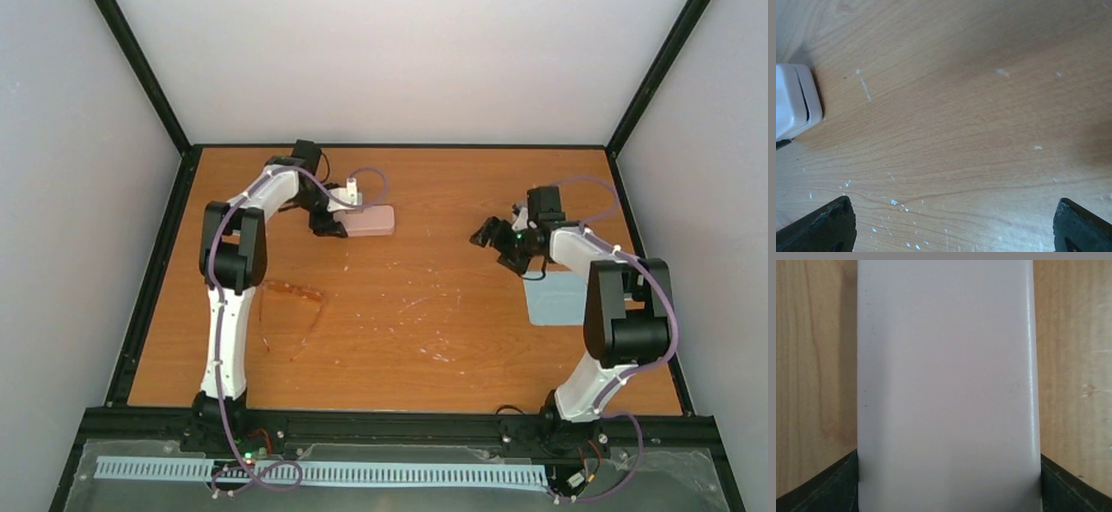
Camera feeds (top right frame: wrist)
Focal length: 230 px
> From the tips of the fingers, how far forward along the approach axis is the case located at (788,101), in cm?
15.2
> Relative to my gripper, is the case located at (788,101) on the left or the right?
left
